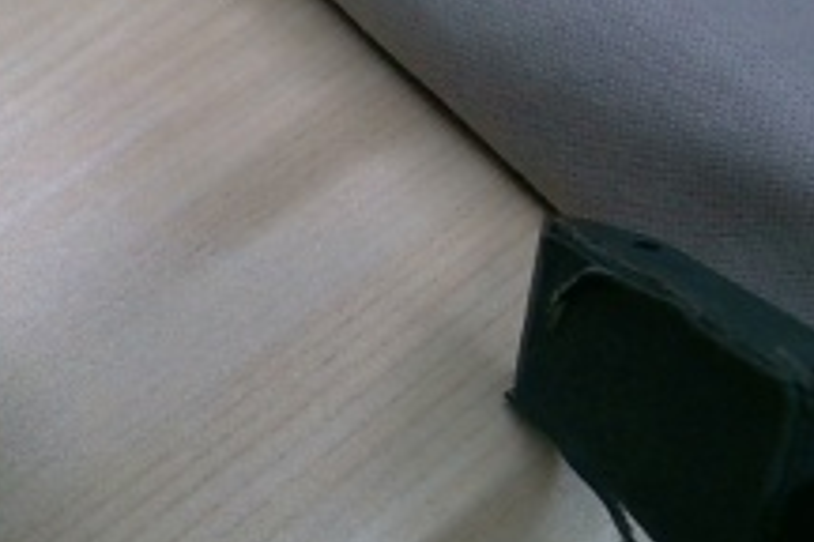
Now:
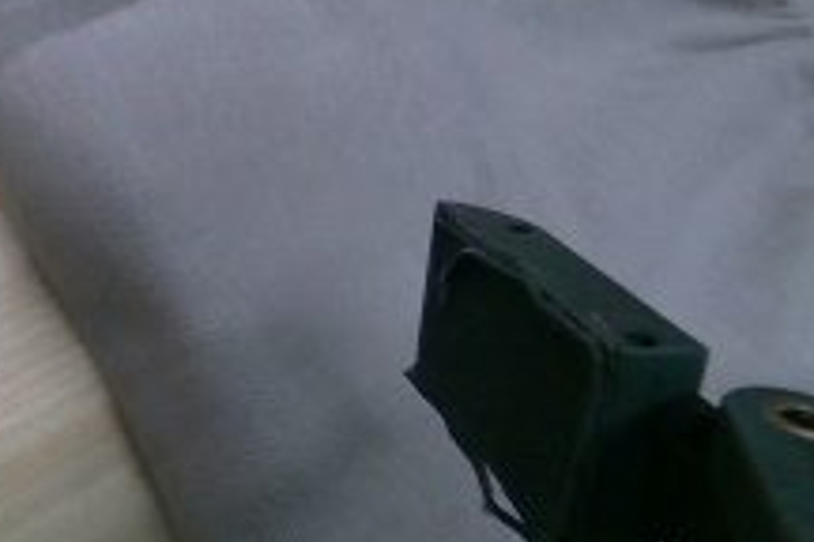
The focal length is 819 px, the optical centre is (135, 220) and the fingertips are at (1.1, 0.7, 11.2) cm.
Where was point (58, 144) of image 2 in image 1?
[575, 13]
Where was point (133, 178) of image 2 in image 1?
[710, 30]
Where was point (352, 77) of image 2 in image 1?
out of view
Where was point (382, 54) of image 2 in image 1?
out of view
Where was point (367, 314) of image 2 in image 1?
out of view
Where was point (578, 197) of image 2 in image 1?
out of view
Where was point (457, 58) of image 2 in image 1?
out of view
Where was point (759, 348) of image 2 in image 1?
out of view
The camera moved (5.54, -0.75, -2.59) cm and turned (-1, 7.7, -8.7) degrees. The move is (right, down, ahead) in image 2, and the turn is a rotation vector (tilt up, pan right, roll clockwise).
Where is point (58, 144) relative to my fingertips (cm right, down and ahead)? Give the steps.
In image 1: (575, 13)
Lens distortion: small
With the camera's turn undone = (575, 13) rotated by (1, -7.7, 8.7) degrees = (469, 68)
Shift in x = 469 - 58 = 411 px
Pixels from centre = 469 - 135 = 334 px
Depth = (focal length * move right - pixels from centre * move ahead) / shift = (819 * 5.54 - 334 * (-2.59)) / 411 = (4537.26 - (-865.06)) / 411 = 5402.32 / 411 = 13.1 cm
Right of the camera = (x - centre x) * depth / focal length = (58 - 135) * 13.1 / 819 = -1.2 cm
Down from the camera = (y - centre y) * depth / focal length = (144 - 220) * 13.1 / 819 = -1.2 cm
From the fingertips = (right, down, depth) - fingertips = (-1.2, -1.2, 13.1) - (1.1, 0.7, 11.2) = (-2.3, -1.9, 1.9) cm
Is that point where the fingertips would close? no
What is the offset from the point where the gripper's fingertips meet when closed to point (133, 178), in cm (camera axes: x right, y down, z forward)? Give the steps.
In image 1: (710, 30)
Lens distortion: small
With the camera's turn undone = (710, 30) rotated by (1, -7.7, 8.7) degrees = (581, 105)
Shift in x = 581 - 133 = 448 px
Pixels from centre = 581 - 135 = 446 px
Depth = (focal length * move right - pixels from centre * move ahead) / shift = (819 * 5.54 - 446 * (-2.59)) / 448 = (4537.26 - (-1155.14)) / 448 = 5692.4 / 448 = 12.7 cm
Right of the camera = (x - centre x) * depth / focal length = (133 - 135) * 12.7 / 819 = 0.0 cm
Down from the camera = (y - centre y) * depth / focal length = (178 - 220) * 12.7 / 819 = -0.7 cm
From the fingertips = (right, down, depth) - fingertips = (0.0, -0.7, 12.7) - (1.1, 0.7, 11.2) = (-1.1, -1.4, 1.5) cm
Is that point where the fingertips would close? no
